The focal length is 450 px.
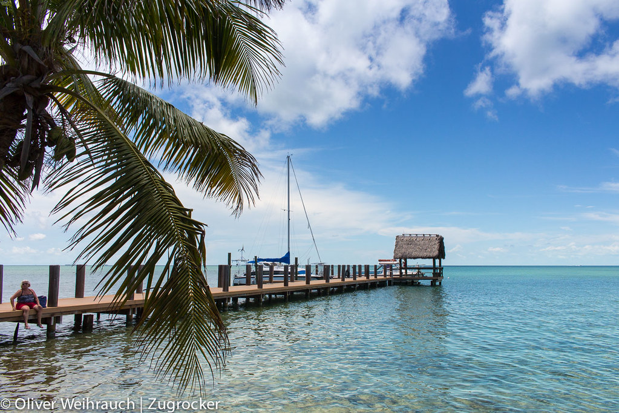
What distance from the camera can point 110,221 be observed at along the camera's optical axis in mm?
3607

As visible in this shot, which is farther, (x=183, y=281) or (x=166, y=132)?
(x=166, y=132)

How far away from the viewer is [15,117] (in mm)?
4176

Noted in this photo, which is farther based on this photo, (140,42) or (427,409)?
(427,409)

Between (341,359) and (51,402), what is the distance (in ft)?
20.0

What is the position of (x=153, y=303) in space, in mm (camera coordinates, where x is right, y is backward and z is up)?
(-1239, -3537, -766)

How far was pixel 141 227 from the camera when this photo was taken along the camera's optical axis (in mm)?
3580

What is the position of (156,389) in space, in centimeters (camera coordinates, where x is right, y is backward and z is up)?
(-275, -800, -328)

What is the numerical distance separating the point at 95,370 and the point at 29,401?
6.09 ft

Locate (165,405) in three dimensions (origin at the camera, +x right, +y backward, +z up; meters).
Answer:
(-2.36, -7.29, -3.25)

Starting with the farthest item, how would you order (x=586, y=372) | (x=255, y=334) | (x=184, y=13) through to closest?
1. (x=255, y=334)
2. (x=586, y=372)
3. (x=184, y=13)

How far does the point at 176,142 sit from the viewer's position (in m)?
5.99

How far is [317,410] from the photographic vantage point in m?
7.33

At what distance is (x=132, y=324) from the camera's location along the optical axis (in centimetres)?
1470

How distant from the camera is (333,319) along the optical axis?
17812mm

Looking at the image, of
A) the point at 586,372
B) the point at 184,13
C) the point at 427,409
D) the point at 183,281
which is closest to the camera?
the point at 183,281

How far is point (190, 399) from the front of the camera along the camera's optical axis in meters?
7.62

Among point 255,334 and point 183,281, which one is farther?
point 255,334

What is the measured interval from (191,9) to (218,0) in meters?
0.33

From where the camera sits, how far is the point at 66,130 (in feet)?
14.5

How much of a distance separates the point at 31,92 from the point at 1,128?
437 mm

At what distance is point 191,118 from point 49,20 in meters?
2.09

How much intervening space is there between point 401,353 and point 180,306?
30.7 ft
